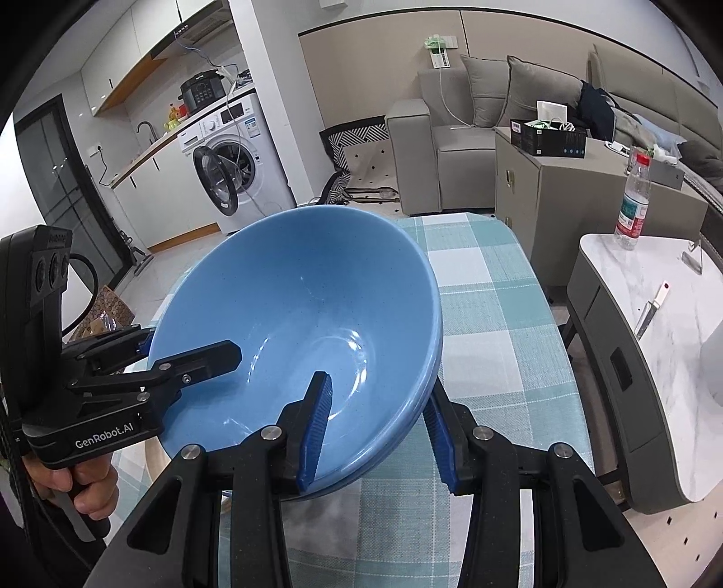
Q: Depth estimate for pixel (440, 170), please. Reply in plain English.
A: Depth: 107.4 centimeters.
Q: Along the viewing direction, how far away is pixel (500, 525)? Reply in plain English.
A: 4.2 centimeters.
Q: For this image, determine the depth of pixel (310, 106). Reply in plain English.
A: I'd estimate 137.8 centimeters.
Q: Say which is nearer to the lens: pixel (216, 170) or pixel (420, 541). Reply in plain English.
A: I'd say pixel (420, 541).
